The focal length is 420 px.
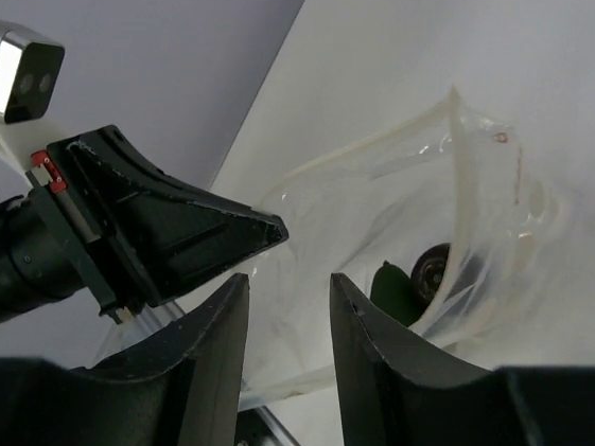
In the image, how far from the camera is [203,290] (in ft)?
2.10

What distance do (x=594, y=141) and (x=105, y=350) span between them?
80.3 centimetres

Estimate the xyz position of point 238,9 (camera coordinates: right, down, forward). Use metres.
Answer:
(-0.099, -0.356, 0.688)

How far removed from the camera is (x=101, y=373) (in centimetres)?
6.4

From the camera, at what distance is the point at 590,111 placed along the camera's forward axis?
36.5 cm

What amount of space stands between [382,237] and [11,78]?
36.6 cm

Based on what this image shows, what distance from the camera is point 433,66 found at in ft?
1.58

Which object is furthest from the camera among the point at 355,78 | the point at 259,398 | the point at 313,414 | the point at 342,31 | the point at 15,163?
the point at 342,31

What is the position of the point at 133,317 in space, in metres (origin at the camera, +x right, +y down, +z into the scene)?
(-0.087, 0.050, 0.220)

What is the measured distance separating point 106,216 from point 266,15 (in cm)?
62.6

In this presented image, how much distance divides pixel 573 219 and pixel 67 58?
2.071ft

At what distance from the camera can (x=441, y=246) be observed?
1.251 feet

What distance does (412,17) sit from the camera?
0.52 metres

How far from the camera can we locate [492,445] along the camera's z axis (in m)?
0.03

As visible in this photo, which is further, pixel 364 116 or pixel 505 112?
pixel 364 116

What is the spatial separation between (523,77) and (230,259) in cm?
35.5

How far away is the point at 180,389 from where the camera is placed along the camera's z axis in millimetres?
63

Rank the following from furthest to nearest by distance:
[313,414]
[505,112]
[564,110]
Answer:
[313,414], [505,112], [564,110]

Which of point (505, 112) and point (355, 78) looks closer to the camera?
point (505, 112)

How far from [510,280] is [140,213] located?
0.32 metres

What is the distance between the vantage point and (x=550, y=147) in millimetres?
378

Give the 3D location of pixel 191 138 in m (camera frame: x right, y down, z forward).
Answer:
(-0.185, -0.148, 0.727)

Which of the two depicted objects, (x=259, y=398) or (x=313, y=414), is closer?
(x=313, y=414)
